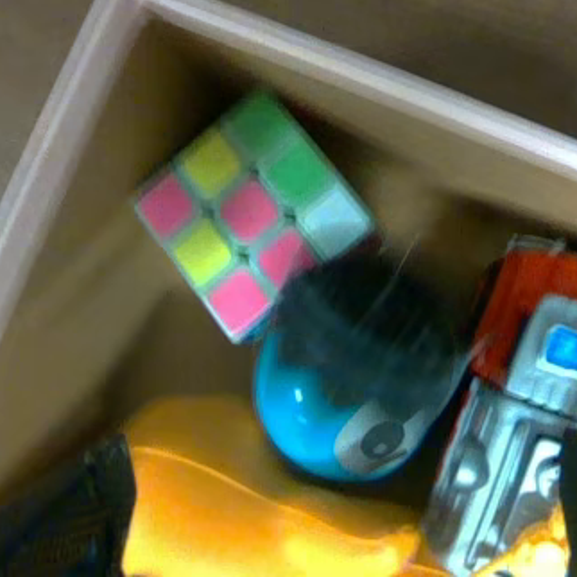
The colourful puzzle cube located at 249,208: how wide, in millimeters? Around 60 mm across.
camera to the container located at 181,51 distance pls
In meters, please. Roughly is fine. 0.18 m from the camera.
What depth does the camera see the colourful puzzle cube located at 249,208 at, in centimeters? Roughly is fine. The camera is 19 cm from the colourful puzzle cube located at 249,208.
